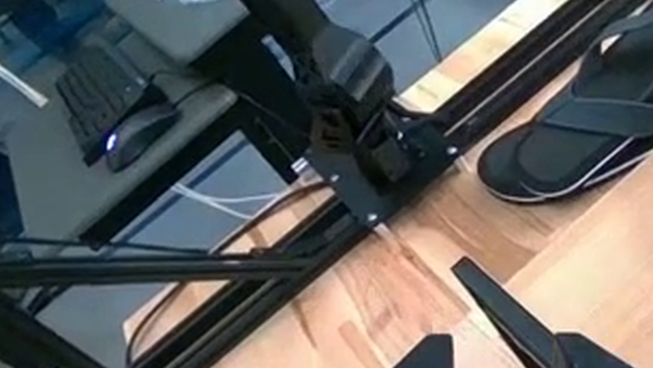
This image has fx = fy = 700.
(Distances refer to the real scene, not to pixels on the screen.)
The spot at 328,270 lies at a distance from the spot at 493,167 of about 0.206 metres.
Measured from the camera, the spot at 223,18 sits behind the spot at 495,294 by 0.715 metres.
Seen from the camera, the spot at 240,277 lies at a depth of 0.709 metres.
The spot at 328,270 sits 0.733 metres from the camera.
